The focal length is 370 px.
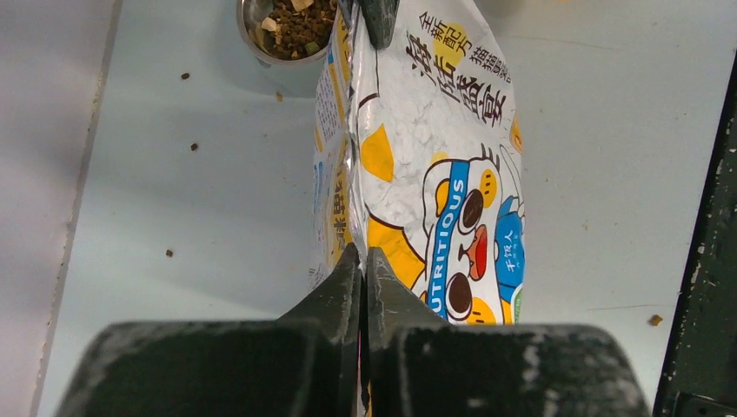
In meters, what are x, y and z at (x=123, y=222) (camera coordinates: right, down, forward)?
(-0.324, 0.017, 0.484)

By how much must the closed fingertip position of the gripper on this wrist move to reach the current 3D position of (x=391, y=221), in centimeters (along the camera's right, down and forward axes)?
(1.1, -1.2, 0.7)

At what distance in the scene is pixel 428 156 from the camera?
17.6 cm

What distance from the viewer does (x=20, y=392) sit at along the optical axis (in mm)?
502

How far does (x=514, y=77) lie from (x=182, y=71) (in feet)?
1.314

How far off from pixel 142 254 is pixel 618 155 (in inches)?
22.04

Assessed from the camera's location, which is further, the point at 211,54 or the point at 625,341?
the point at 211,54

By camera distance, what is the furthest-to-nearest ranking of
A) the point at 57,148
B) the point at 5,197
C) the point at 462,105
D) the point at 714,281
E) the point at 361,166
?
the point at 57,148, the point at 5,197, the point at 714,281, the point at 462,105, the point at 361,166

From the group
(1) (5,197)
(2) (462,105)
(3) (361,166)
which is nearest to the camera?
(3) (361,166)

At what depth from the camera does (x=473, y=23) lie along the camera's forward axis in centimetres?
20.2

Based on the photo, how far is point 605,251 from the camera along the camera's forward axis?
0.363 metres

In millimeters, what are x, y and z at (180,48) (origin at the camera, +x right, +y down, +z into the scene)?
(-244, -206, 474)

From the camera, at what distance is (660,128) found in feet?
1.167

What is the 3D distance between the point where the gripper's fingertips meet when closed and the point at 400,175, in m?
0.037

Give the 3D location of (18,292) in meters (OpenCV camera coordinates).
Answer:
(-0.450, 0.106, 0.472)

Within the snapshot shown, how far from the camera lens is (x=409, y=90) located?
6.72 inches

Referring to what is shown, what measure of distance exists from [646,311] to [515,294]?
0.666ft

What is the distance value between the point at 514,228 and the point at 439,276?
93mm

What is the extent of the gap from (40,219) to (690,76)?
75.6cm

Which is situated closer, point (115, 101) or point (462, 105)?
point (462, 105)

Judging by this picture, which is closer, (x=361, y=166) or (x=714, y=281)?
(x=361, y=166)

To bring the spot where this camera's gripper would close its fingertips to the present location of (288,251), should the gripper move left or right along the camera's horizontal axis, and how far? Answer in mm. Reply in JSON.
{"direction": "left", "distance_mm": 93}

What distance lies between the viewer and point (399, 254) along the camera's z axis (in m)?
0.163

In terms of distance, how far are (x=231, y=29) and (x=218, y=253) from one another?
10.90 inches

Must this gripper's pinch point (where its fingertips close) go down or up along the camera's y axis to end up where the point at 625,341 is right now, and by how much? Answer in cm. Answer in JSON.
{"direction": "down", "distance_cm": 11.0}

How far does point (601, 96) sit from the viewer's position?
0.368 m

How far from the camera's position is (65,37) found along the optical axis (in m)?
0.461
